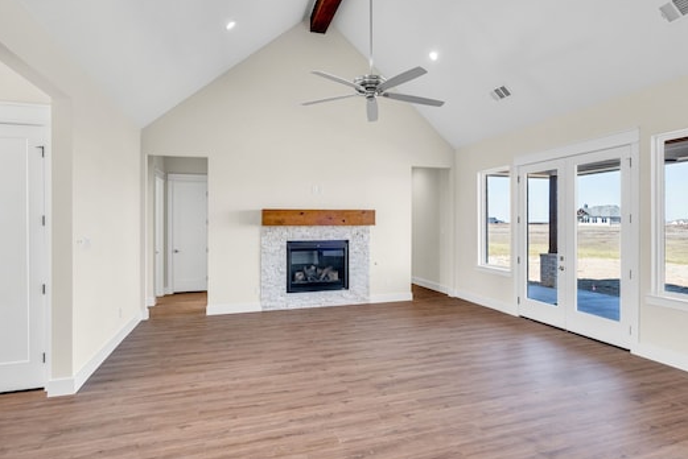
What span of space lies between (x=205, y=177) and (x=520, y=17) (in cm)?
625

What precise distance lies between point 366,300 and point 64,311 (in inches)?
183

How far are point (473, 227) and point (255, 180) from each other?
3.89 metres

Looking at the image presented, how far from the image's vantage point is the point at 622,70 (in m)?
4.24

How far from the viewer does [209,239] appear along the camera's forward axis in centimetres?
640

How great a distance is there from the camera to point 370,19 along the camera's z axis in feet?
19.7

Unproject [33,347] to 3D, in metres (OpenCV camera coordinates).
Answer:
(-2.61, 1.00, 3.48)

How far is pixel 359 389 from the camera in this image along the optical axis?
11.4ft

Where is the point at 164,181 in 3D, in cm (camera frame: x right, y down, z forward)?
(-350, -94, 799)

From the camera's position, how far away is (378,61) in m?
6.95

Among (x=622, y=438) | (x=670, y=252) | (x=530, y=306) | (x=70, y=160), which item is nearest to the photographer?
(x=622, y=438)

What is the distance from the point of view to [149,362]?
4229 mm

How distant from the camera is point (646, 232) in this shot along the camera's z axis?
13.9ft

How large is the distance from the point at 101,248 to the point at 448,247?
588cm

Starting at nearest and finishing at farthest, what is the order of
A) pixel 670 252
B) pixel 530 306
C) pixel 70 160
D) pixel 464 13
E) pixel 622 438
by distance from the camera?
1. pixel 622 438
2. pixel 70 160
3. pixel 670 252
4. pixel 464 13
5. pixel 530 306

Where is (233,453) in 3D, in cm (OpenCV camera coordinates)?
(-69, 140, 253)

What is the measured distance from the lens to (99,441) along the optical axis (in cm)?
270

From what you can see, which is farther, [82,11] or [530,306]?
[530,306]

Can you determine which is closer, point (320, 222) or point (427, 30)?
point (427, 30)

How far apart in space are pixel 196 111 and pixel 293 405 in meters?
4.88

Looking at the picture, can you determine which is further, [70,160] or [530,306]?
[530,306]

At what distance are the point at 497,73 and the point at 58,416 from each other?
595 centimetres

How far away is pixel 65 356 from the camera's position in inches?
134
